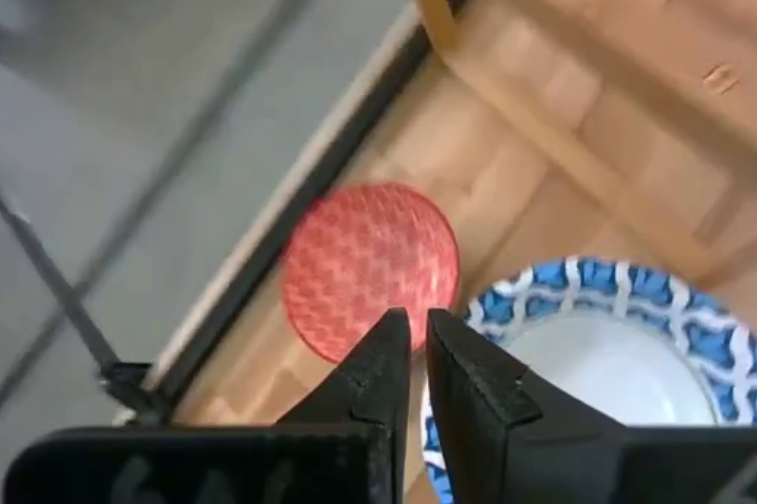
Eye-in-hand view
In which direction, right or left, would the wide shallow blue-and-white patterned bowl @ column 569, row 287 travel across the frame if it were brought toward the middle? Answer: left
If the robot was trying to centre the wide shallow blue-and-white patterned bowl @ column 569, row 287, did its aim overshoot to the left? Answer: yes
